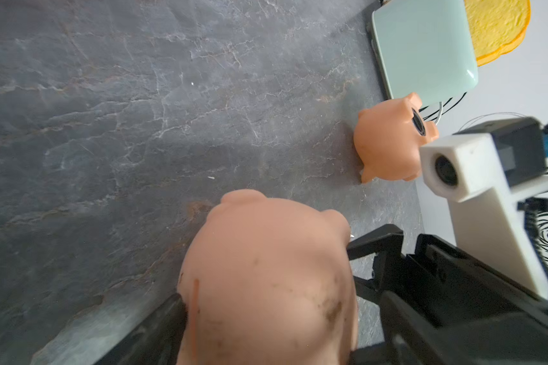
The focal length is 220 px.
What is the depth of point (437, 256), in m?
0.150
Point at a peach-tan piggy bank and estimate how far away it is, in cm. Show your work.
Location: (391, 131)
Edges: (388, 100), (404, 179)
Span in pixels = √((404 − 388)² + (179 − 100)²) = 81 px
Real span ≈ 11.1 cm
Distance = focal length × real span / span in pixels = 220 × 11.1 / 81 = 30.1 cm
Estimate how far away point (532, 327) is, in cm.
9.1
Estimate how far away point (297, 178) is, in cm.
24.8
